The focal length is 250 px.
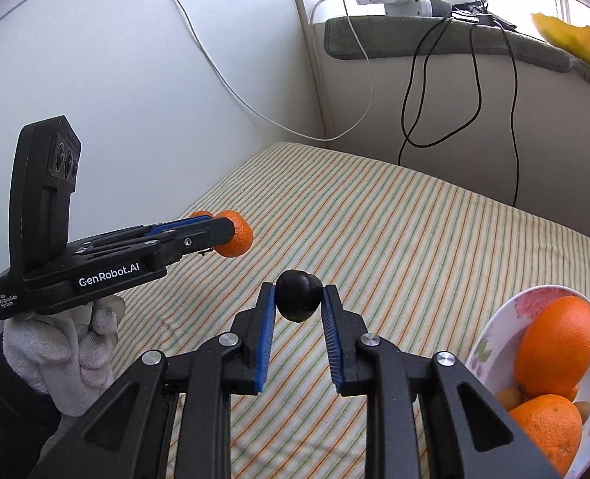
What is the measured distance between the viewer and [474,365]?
110 mm

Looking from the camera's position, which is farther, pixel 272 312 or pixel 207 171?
pixel 207 171

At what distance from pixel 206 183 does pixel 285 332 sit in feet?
0.847

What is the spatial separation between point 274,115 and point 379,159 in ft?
0.675

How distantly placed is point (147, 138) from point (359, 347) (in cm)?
31.4

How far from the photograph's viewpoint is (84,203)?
0.217 meters

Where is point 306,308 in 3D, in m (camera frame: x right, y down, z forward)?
(0.005, 0.032, 0.115)

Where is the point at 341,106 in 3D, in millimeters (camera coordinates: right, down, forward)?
(90, -253, 429)

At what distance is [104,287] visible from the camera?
0.300ft

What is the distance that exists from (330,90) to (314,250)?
0.352 meters

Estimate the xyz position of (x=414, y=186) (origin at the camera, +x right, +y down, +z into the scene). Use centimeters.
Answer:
(13.7, -6.0, 26.2)

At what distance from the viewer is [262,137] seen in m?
0.398

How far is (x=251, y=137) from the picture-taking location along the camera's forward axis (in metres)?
0.381

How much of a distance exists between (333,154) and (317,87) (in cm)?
20.8

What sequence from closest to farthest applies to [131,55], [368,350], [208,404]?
[208,404] → [368,350] → [131,55]

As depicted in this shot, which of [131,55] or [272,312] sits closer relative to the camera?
[272,312]

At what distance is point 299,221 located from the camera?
26.8 cm

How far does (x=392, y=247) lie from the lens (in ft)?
0.716

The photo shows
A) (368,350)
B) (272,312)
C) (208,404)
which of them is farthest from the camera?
(272,312)

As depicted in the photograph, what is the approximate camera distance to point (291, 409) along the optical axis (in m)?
0.145

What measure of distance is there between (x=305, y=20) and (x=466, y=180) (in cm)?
41.4

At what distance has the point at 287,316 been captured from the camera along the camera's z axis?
12.0cm

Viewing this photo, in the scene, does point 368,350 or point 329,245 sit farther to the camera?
point 329,245
